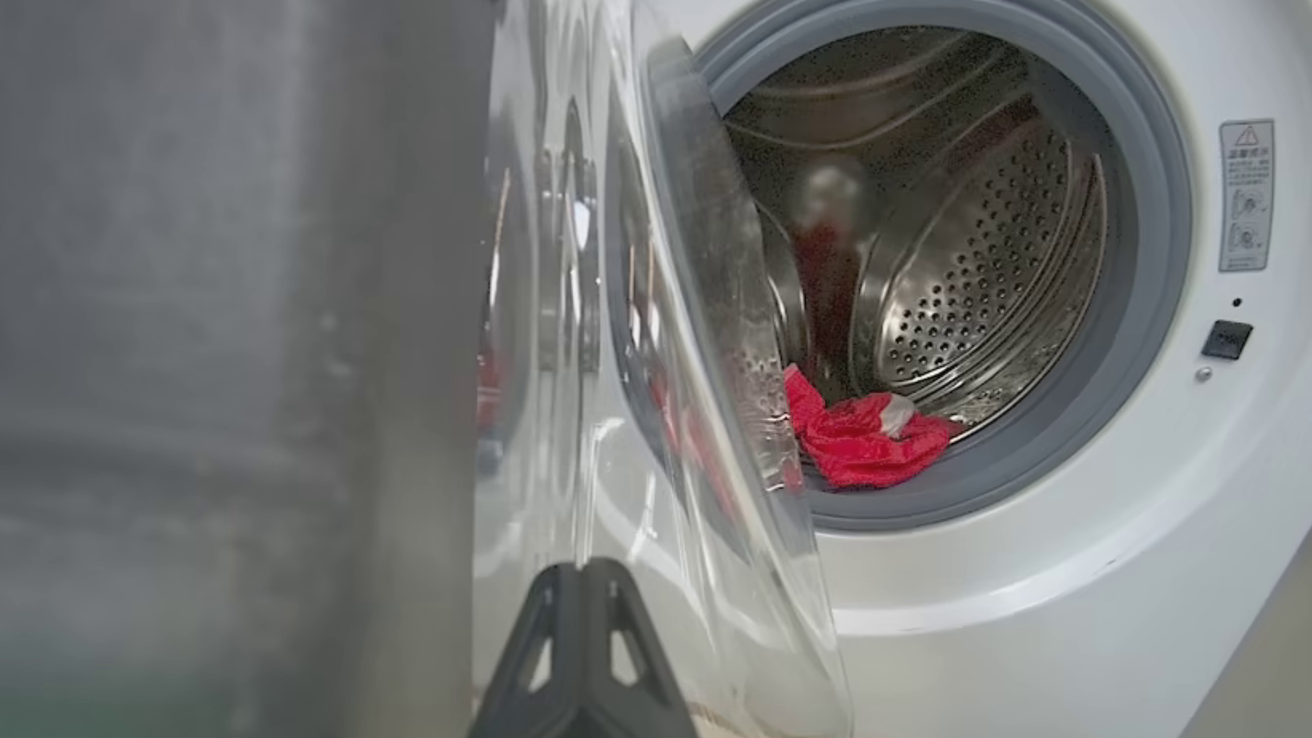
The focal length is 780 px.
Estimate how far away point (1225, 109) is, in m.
0.384
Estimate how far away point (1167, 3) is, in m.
0.368
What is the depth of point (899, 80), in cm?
65.3
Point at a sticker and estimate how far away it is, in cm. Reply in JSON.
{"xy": [1247, 136], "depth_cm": 38.7}
